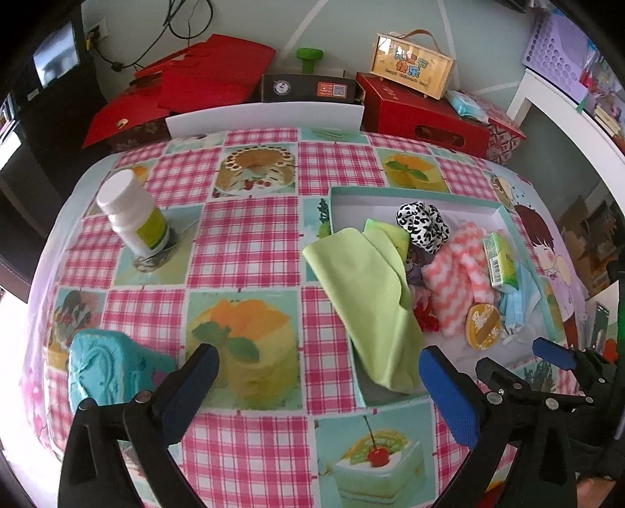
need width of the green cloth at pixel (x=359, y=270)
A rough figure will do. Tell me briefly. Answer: The green cloth at pixel (x=359, y=270): about 6 centimeters.
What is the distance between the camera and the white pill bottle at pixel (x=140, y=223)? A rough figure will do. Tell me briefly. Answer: Close to 20 centimeters.
